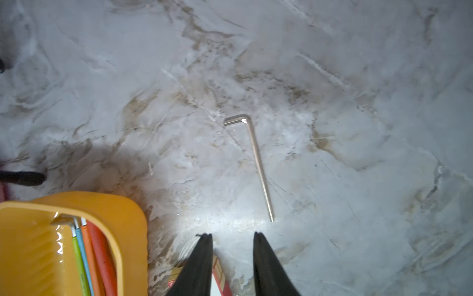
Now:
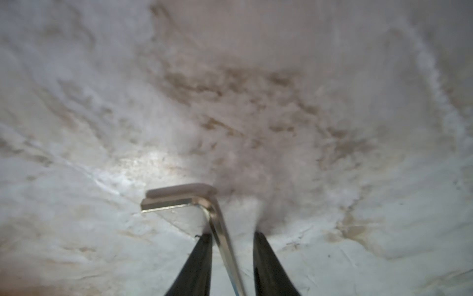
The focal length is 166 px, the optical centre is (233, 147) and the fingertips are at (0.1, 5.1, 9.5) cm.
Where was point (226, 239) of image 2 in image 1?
[256, 149]
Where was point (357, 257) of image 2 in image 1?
[335, 167]
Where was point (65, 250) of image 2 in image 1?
[185, 157]
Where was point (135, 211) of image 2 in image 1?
[219, 130]
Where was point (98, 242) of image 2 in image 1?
[200, 151]
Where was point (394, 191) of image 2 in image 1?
[329, 114]
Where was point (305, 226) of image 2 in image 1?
[294, 139]
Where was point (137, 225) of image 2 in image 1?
[218, 139]
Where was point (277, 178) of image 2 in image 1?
[274, 109]
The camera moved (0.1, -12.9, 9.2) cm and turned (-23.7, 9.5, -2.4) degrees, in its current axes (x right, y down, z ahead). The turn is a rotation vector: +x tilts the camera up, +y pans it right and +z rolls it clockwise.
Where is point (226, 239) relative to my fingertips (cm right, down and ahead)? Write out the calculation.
In image 1: (256, 149)
Lens distortion: small
Without the rotation = (256, 149) rotated by (23.7, -9.5, 2.4) degrees = (230, 77)
Disparity in y = 77 - 239 = -162 px
Pixels from centre = 77 - 147 = -70 px
Depth = (focal length * move down - pixels from centre * move ahead) / disparity = (166 * (-12.9) - (-70) * 9.2) / (-162) = (-2141.4 - (-644)) / (-162) = -1497.4 / (-162) = 9.2 cm
Right of the camera ≈ -0.3 cm
Down from the camera ≈ 4.8 cm
From the fingertips = (right, down, depth) - fingertips = (-0.3, 4.8, 9.2) - (0.1, 5.1, 9.5) = (-0.4, -0.3, -0.3) cm
If I closed now, would that point be between the fingertips? yes
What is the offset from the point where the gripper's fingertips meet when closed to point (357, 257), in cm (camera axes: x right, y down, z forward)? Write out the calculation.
In image 1: (335, 167)
Lens distortion: small
Without the rotation = (335, 167) rotated by (23.7, -9.5, 2.4) degrees = (303, 101)
Disparity in y = 101 - 257 = -156 px
Pixels from centre = 101 - 147 = -46 px
Depth = (focal length * move down - pixels from centre * move ahead) / disparity = (166 * (-12.9) - (-46) * 9.2) / (-156) = (-2141.4 - (-423.2)) / (-156) = -1718.2 / (-156) = 11.0 cm
Right of the camera ≈ 8.3 cm
Down from the camera ≈ 6.8 cm
From the fingertips = (right, down, depth) - fingertips = (8.3, 6.8, 11.0) - (0.1, 5.1, 9.5) = (8.2, 1.7, 1.5) cm
If I closed now, would that point be between the fingertips? no
